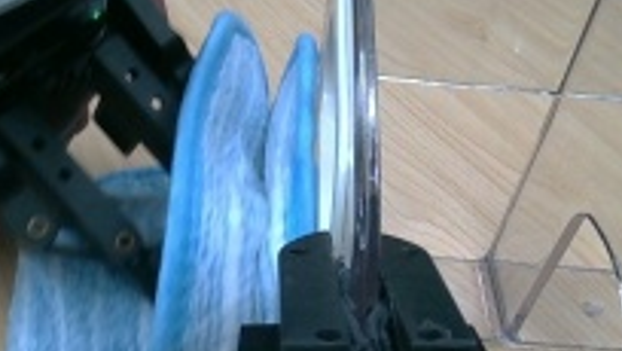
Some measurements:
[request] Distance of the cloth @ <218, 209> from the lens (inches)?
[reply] Close to 6.4 in.
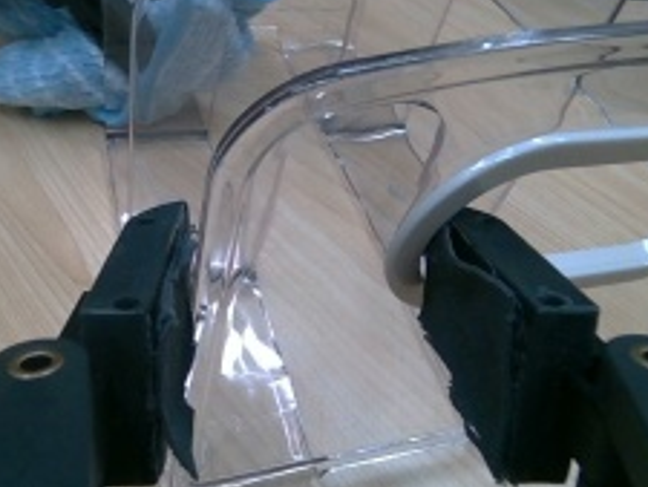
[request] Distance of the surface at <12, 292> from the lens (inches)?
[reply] Close to 8.0 in.
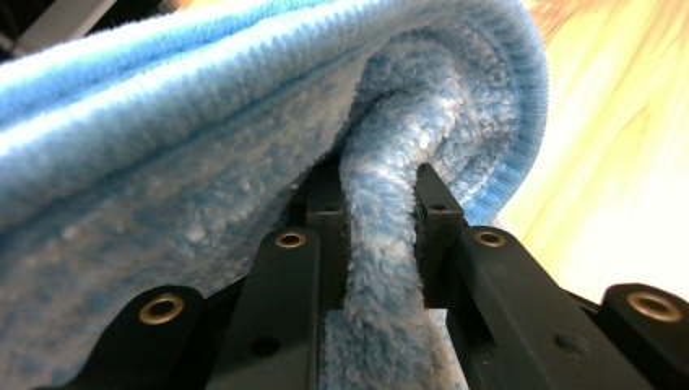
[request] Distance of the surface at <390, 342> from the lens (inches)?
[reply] Close to 3.1 in.
